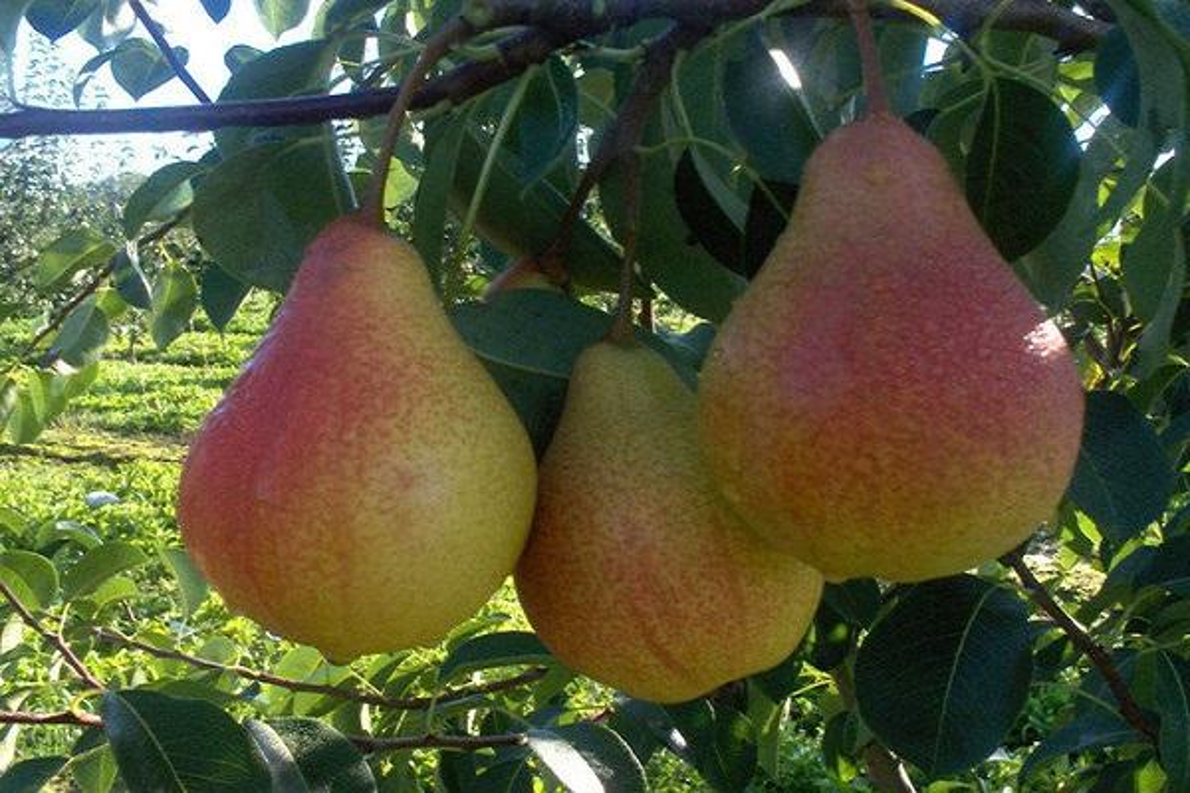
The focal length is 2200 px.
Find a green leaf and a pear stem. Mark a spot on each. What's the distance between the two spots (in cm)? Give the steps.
Green leaf: pixel (540, 349), depth: about 57.0 cm
Pear stem: pixel (401, 112), depth: about 50.1 cm
Offset in the image plane: about 6.1 cm
Depth offset = 57.0 - 50.1 = 6.9 cm
Total distance = sqrt(offset in the image plane^2 + depth offset^2) = sqrt(6.1^2 + 6.9^2) = 9.2 cm
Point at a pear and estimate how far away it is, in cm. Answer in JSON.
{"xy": [889, 375], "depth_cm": 46.7}
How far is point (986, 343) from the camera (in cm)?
47.2
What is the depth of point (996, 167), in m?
0.567
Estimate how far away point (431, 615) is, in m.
0.488
